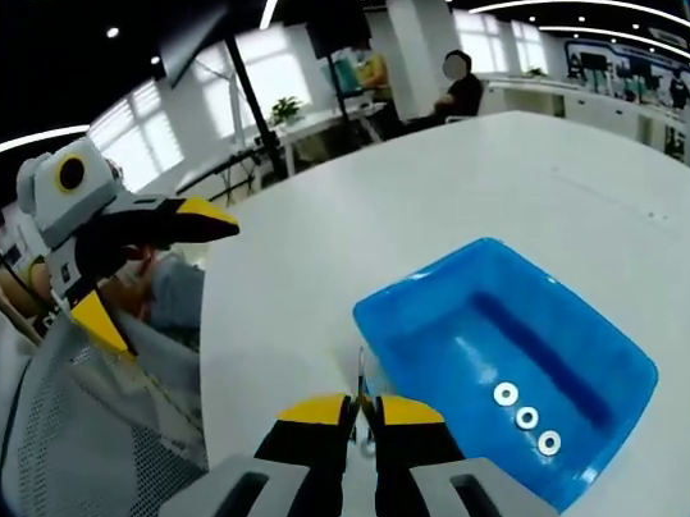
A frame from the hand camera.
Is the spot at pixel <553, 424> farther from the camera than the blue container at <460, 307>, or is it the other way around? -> The blue container at <460, 307>.
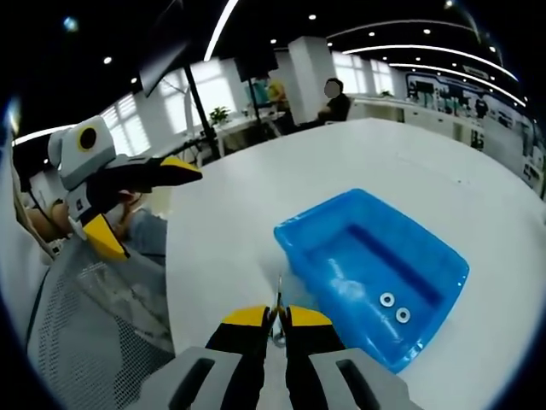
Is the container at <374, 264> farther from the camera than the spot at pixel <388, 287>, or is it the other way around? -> The container at <374, 264>.
